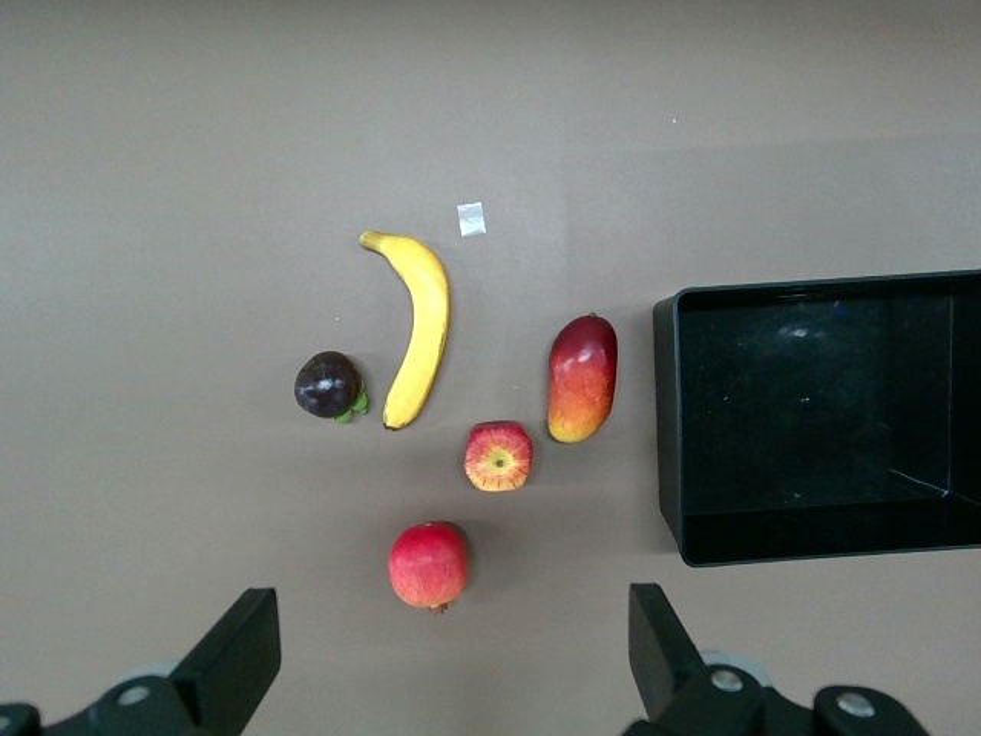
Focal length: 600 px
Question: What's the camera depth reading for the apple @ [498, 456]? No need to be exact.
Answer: ~0.54 meters.

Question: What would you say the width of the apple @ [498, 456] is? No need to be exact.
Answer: ~0.06 meters.

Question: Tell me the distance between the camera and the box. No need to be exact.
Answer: ~0.60 meters.

